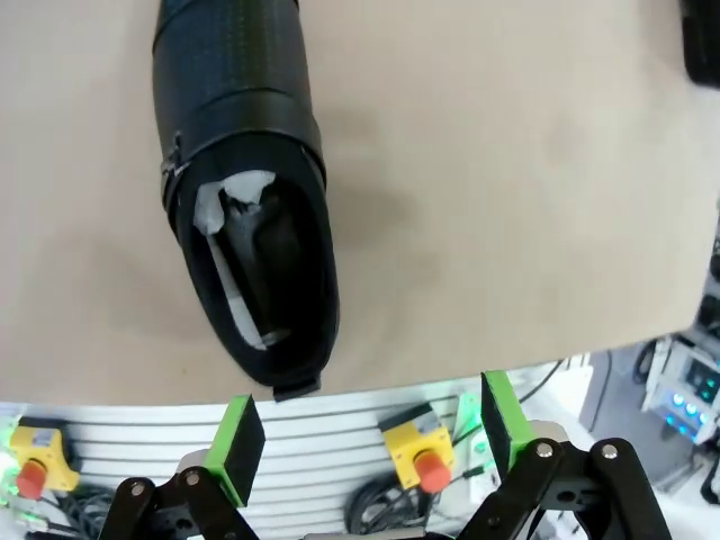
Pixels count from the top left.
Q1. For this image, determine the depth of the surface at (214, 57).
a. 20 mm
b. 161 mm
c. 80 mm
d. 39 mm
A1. b

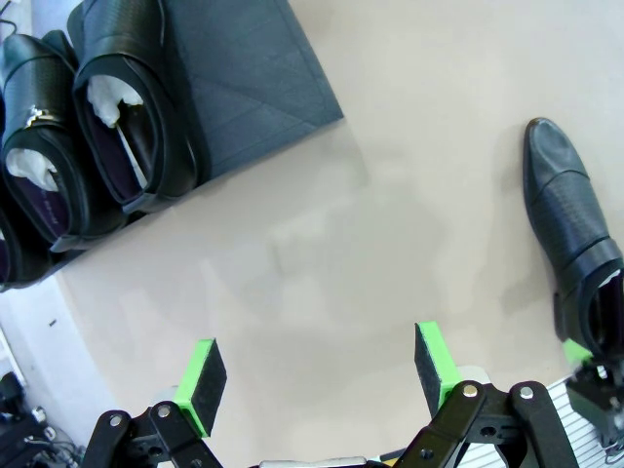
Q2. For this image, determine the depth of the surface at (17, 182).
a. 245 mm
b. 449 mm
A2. a

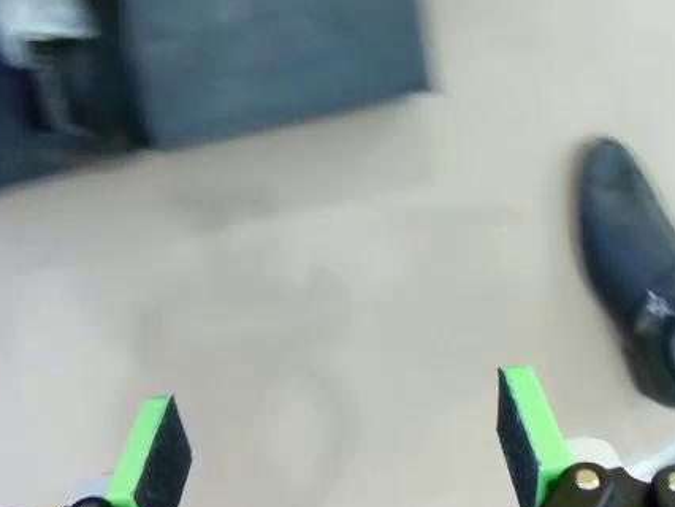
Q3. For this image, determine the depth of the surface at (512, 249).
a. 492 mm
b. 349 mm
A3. a

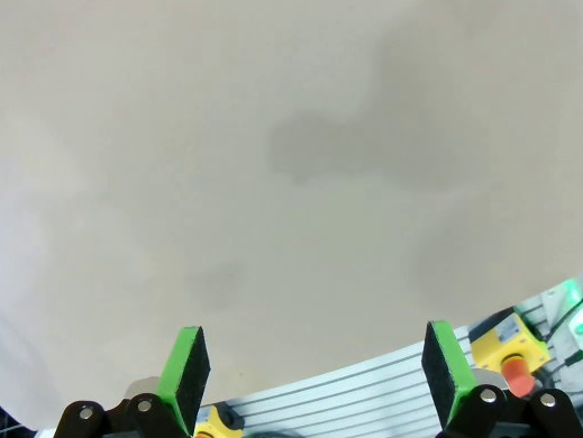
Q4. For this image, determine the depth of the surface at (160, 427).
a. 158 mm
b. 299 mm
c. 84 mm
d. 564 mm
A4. c

